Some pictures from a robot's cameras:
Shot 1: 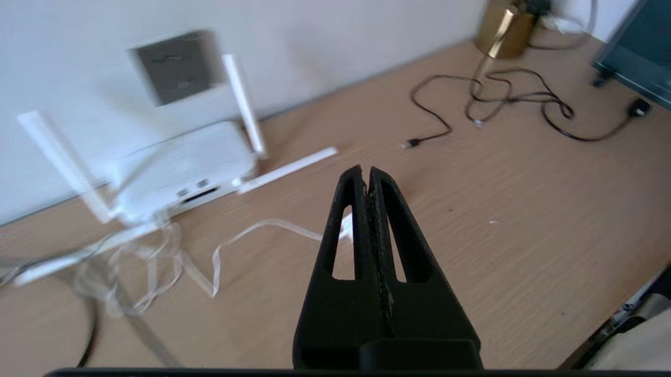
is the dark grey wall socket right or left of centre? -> Left
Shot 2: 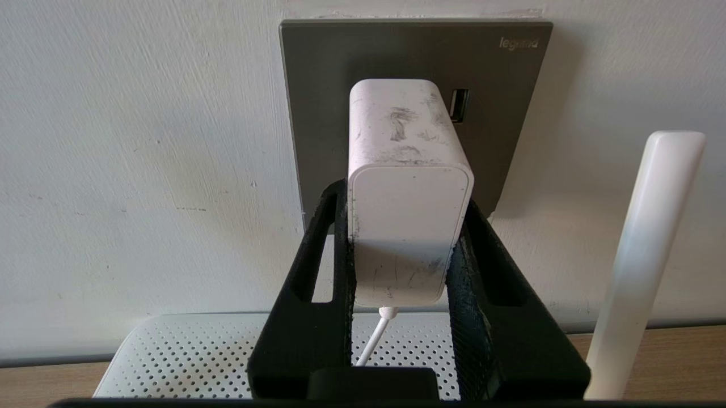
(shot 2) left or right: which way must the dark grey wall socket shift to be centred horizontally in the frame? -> Left
